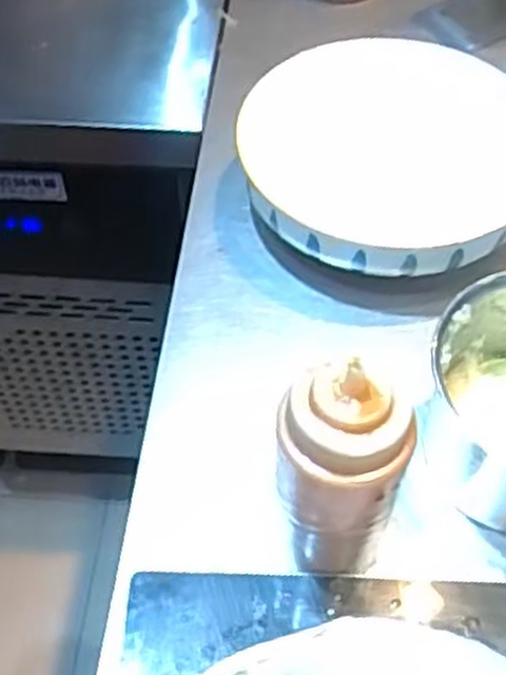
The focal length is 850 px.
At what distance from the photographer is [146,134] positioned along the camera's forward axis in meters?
0.736

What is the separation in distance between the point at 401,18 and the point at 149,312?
40.9 cm

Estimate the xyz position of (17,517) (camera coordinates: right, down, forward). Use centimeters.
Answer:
(-38.7, 29.6, 138.2)

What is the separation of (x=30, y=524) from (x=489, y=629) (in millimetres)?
1051

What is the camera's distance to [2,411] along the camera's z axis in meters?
1.163

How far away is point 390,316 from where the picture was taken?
2.019 ft

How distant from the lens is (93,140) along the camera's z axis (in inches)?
29.35

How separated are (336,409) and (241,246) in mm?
304

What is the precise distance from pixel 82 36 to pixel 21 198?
165 millimetres

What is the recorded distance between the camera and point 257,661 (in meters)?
0.442

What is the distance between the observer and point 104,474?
4.588ft

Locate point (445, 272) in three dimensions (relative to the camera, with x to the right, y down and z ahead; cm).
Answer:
(13.6, -4.6, 59.8)

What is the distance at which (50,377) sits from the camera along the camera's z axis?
109.1 centimetres

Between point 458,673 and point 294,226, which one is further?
point 294,226

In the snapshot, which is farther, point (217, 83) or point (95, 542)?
point (95, 542)

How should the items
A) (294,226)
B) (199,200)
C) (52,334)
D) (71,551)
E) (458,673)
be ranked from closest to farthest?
(458,673) < (294,226) < (199,200) < (52,334) < (71,551)

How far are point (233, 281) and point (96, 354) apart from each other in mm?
447

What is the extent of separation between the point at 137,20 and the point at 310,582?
23.12 inches

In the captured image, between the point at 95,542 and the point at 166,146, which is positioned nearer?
the point at 166,146

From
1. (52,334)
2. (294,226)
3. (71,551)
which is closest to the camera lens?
(294,226)

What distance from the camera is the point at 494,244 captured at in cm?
59.1

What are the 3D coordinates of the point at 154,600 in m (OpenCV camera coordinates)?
(-0.054, 0.145, 0.462)

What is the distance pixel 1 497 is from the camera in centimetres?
140.4
